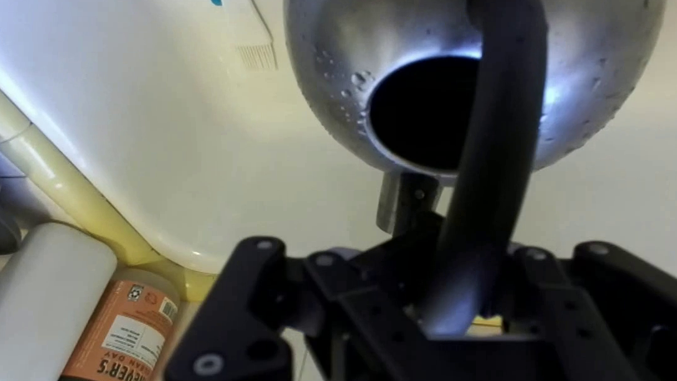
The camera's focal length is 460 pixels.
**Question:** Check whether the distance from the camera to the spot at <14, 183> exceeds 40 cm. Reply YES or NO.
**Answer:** NO

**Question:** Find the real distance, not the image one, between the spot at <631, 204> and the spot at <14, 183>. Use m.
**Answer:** about 0.448 m

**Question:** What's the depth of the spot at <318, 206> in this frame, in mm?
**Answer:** about 417 mm

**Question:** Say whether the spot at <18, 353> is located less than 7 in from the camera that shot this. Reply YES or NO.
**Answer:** NO

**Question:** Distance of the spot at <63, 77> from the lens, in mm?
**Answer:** about 308 mm

